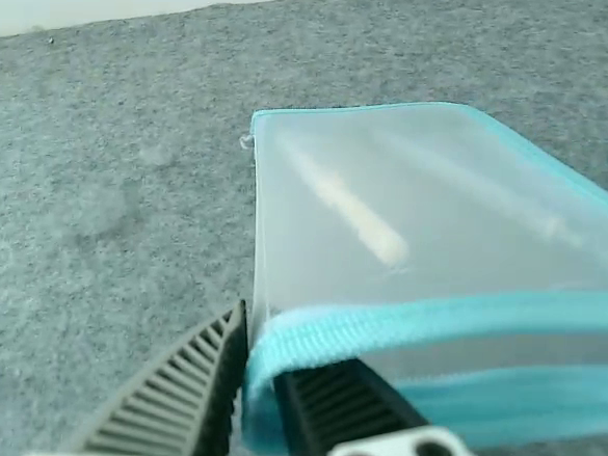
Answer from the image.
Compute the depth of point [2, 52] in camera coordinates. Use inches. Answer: 13.9 in
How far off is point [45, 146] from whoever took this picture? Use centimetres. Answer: 28.0 cm
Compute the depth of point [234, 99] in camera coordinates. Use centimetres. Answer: 28.1 cm
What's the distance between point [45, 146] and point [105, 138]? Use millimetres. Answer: 38 mm
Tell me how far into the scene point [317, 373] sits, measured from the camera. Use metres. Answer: 0.097 m
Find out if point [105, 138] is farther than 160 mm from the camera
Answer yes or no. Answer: yes
